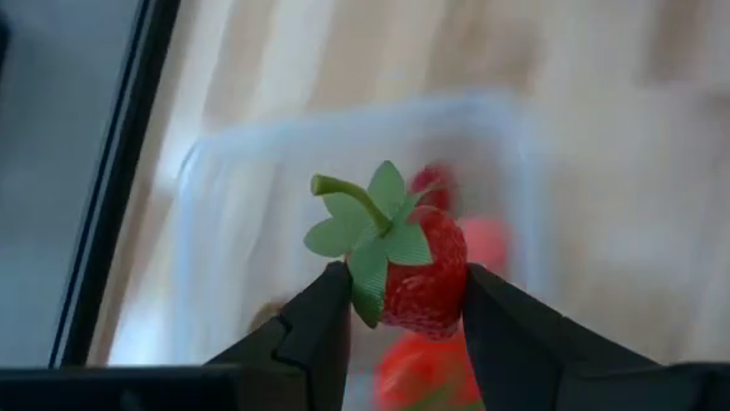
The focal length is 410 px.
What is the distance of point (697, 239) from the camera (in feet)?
0.60

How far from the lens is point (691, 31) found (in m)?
0.19

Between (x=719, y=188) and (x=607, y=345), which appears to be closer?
(x=607, y=345)

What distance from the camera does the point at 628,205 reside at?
194 millimetres

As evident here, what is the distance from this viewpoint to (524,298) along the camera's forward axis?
83 mm

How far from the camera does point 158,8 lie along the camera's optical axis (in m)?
0.33

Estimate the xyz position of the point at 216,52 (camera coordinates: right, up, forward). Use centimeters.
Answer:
(-11.1, 11.4, 30.9)

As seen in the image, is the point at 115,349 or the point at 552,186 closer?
the point at 552,186

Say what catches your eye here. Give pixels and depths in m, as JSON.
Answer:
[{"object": "strawberry", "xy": [417, 270], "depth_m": 0.095}]

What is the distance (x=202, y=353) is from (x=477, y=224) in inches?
7.94

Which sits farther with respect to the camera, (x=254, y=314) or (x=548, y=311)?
(x=254, y=314)

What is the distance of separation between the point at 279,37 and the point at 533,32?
0.17 meters

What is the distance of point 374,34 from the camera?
259mm

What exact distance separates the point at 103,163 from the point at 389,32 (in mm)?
247

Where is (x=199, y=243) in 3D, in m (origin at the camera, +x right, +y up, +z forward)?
(-0.118, -0.027, 0.292)

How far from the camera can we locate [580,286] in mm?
198

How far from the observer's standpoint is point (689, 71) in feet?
0.63

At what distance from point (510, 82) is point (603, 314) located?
0.417 feet
